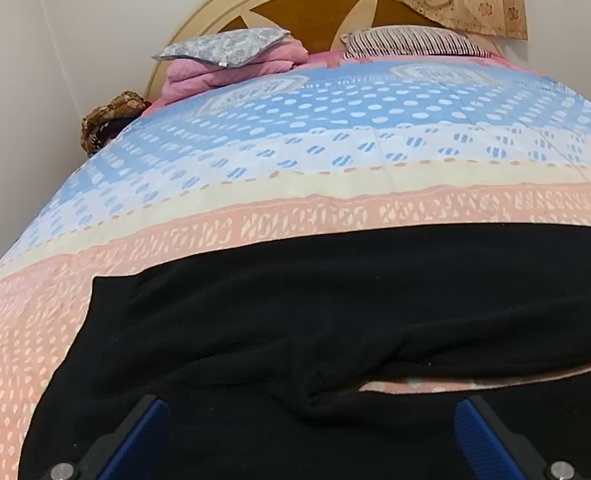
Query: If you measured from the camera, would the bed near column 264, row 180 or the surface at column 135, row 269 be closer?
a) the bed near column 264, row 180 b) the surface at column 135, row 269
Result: b)
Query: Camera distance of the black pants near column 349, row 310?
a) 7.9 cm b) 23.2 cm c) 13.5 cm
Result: b)
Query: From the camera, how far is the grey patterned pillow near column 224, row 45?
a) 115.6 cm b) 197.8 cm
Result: a)
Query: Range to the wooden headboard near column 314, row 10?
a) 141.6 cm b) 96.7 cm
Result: a)
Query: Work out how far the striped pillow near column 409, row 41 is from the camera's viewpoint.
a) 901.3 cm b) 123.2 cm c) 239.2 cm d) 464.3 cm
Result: b)
